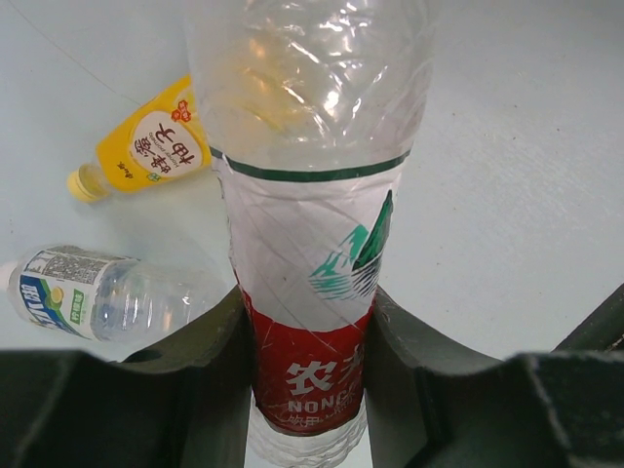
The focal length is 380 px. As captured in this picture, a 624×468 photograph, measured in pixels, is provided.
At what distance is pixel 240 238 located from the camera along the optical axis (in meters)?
0.086

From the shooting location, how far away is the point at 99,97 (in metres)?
0.356

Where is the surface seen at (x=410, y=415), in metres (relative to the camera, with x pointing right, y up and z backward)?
(0.016, -0.030, -0.064)

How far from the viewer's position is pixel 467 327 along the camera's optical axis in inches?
11.05

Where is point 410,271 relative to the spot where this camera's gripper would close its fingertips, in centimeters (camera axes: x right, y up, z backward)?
(7.5, -0.9, -14.0)

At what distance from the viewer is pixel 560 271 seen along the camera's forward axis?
26.6 centimetres

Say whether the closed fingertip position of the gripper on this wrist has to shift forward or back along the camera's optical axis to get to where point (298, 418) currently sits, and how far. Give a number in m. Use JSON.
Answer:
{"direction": "back", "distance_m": 0.037}

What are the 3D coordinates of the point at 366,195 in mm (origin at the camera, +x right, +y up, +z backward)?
(10, 9, -78)

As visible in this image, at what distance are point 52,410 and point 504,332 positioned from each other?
294 millimetres

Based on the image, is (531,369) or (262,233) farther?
(262,233)

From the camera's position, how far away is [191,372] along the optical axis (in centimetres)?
6.1

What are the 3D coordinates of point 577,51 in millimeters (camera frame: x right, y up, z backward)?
(182, 129, -262)

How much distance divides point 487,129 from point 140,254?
1.011ft

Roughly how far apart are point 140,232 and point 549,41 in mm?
360

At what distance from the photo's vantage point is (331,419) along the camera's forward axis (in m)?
0.115

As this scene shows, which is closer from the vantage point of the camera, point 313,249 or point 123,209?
point 313,249

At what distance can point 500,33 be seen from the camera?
0.274 metres

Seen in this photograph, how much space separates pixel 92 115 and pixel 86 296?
18.2cm

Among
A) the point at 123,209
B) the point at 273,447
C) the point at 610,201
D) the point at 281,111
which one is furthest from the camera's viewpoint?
the point at 123,209

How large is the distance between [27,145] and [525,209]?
0.456 meters

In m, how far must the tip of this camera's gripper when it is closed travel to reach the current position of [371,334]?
0.049

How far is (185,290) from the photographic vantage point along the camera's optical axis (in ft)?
0.932

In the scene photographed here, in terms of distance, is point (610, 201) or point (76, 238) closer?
point (610, 201)

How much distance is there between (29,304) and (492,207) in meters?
0.360

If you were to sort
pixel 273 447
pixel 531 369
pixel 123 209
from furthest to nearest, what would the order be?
pixel 123 209
pixel 273 447
pixel 531 369

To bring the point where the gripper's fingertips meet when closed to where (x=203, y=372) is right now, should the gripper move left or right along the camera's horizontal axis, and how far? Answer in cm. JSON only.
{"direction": "left", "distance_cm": 1.8}

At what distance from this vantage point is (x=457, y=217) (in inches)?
11.09
